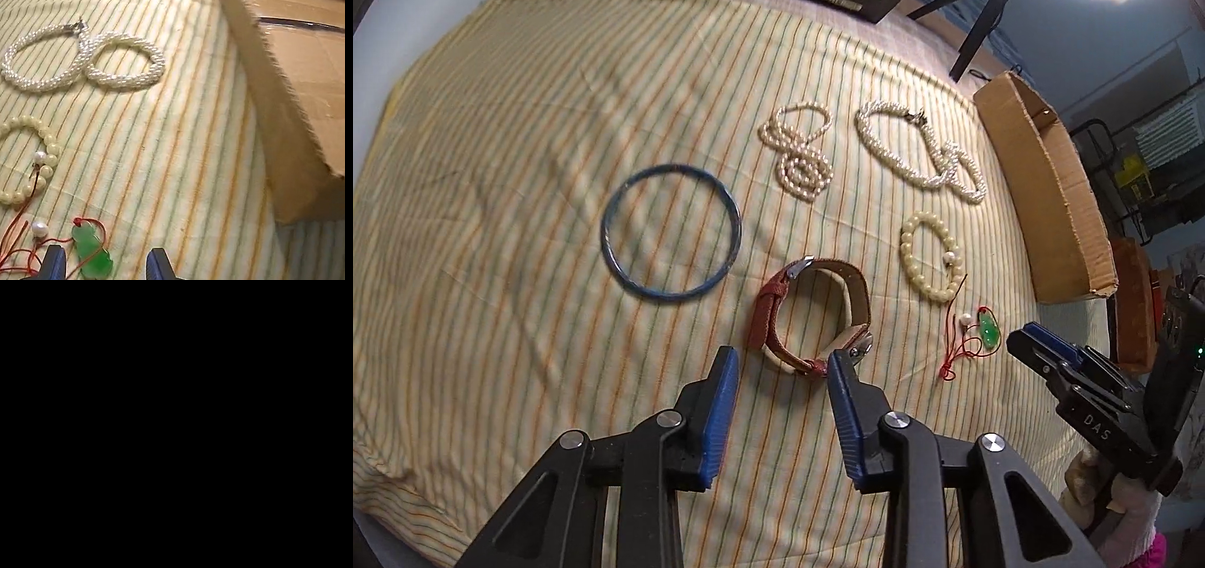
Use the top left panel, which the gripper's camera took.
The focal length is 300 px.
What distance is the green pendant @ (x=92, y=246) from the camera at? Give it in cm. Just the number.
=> 14.0
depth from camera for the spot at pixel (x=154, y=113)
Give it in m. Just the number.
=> 0.184
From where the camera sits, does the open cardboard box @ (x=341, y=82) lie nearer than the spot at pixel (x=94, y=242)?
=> No
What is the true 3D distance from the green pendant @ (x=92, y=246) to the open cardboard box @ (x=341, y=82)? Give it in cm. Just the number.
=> 20.6
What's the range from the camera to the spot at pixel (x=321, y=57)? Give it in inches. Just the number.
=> 8.3
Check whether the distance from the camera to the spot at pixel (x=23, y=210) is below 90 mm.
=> No
